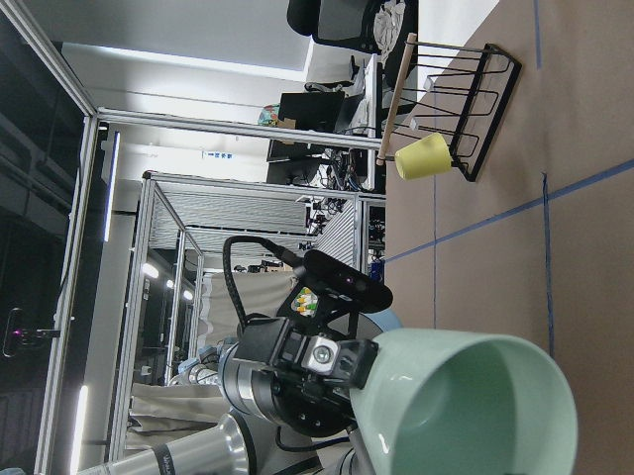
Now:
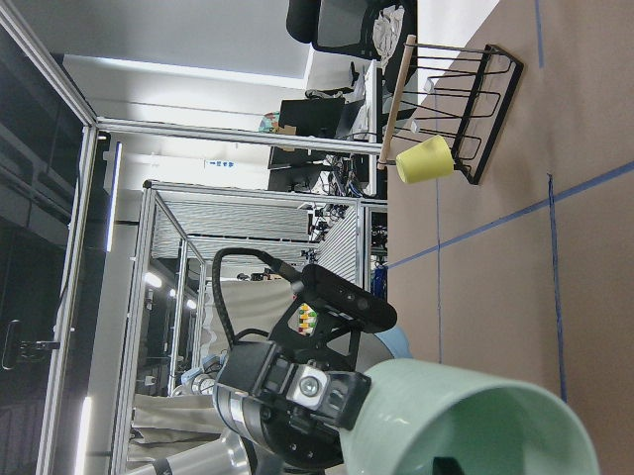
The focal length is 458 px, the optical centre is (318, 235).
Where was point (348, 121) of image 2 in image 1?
[347, 114]
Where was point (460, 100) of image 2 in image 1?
[458, 98]
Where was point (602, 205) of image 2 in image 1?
[594, 204]
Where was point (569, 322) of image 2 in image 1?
[559, 317]
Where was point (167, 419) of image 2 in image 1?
[165, 408]
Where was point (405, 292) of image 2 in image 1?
[401, 286]
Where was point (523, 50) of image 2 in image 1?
[521, 51]
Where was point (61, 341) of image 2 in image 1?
[62, 330]
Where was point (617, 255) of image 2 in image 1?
[607, 254]
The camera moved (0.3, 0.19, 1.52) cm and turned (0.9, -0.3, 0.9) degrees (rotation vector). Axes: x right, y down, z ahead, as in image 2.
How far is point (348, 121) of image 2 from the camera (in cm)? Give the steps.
Match in image 1: (347, 114)
Lens distortion: small
With the camera's turn undone = (347, 114) rotated by (-0.9, 0.3, -0.9) degrees = (347, 121)
Shift in x = 347 - 348 = -1 px, too small to triangulate
Depth: about 242.3 cm
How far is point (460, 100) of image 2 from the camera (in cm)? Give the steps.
Match in image 1: (458, 98)
Lens distortion: small
With the camera's turn undone = (458, 98) rotated by (-0.9, 0.3, -0.9) degrees = (458, 103)
Shift in y = 103 - 100 = 3 px, too small to triangulate
Depth: about 95.7 cm
